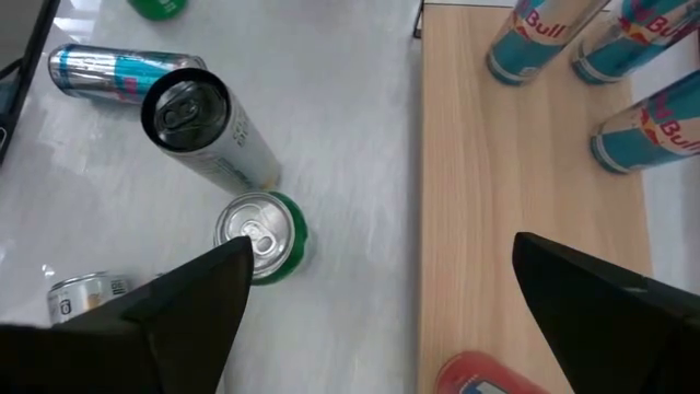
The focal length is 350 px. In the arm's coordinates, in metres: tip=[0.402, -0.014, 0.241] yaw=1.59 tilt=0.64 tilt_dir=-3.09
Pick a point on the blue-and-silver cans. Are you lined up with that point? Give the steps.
Blue-and-silver cans: at (646, 125)
Going straight down, the gripper lands at: (366, 283)
Error right in the picture ~ 0.205 m
Error up in the picture ~ 0.109 m
Picture right, in the arm's axes = (cos(yaw), sin(yaw)) = (cos(1.59), sin(1.59)) = (-0.019, 1.000)
Picture up, in the arm's axes = (-sin(yaw), cos(yaw)) = (-1.000, -0.019)
Move = error right * picture right + error up * picture up = 0.205 * (-0.019, 1.000) + 0.109 * (-1.000, -0.019) = (-0.113, 0.203) m
Goal = tip + move = (0.402, -0.014) + (-0.113, 0.203) = (0.289, 0.189) m
Distance to move = sqrt((-0.113)**2 + 0.203**2) = 0.232 m
Lined up (within 0.02 m)? 0.232 >= 0.02, so no
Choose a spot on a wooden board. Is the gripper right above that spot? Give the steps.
Wooden board: at (480, 219)
Going straight down, the gripper lands at: (366, 283)
Error right in the picture ~ 0.101 m
Error up in the picture ~ 0.054 m
Picture right, in the arm's axes = (cos(yaw), sin(yaw)) = (cos(1.59), sin(1.59)) = (-0.019, 1.000)
Picture up, in the arm's axes = (-sin(yaw), cos(yaw)) = (-1.000, -0.019)
Move = error right * picture right + error up * picture up = 0.101 * (-0.019, 1.000) + 0.054 * (-1.000, -0.019) = (-0.056, 0.100) m
Goal = tip + move = (0.402, -0.014) + (-0.056, 0.100) = (0.346, 0.086) m
Distance to move = sqrt((-0.056)**2 + 0.100**2) = 0.115 m
Lined up (within 0.02 m)? 0.115 >= 0.02, so no
